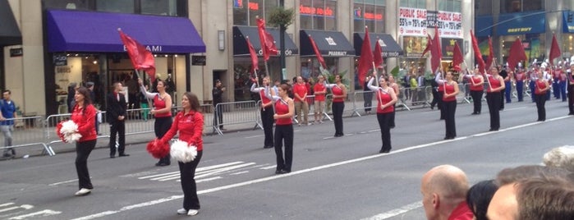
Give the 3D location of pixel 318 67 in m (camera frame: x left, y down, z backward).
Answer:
(-1.70, -2.30, -35.56)

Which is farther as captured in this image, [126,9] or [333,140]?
[126,9]

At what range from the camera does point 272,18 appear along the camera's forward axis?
24.5 meters

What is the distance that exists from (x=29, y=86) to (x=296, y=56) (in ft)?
48.2

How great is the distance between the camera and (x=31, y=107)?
2292 centimetres

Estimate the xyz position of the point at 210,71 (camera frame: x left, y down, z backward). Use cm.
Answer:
(347, -173, -2962)

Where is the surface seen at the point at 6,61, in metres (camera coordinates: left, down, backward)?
(9.62, -1.65, -22.42)

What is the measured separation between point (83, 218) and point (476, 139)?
10.8 meters

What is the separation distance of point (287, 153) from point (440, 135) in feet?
24.0

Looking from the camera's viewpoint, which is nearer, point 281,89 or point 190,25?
point 281,89

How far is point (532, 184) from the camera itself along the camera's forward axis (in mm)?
1858

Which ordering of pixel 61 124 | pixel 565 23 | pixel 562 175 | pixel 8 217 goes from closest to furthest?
pixel 562 175 < pixel 8 217 < pixel 61 124 < pixel 565 23

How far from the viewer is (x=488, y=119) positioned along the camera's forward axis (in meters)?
22.3

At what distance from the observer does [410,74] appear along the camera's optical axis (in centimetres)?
3959

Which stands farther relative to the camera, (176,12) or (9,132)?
(176,12)

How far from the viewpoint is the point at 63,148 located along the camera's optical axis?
17750mm

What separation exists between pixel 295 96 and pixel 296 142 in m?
4.55

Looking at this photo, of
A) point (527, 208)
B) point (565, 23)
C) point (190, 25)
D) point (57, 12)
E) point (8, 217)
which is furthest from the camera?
point (565, 23)

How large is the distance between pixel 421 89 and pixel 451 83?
1552 cm

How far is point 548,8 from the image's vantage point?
61.7 m

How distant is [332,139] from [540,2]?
51.3 metres

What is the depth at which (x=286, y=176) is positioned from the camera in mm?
11219

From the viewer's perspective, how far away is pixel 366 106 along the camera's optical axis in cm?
2914
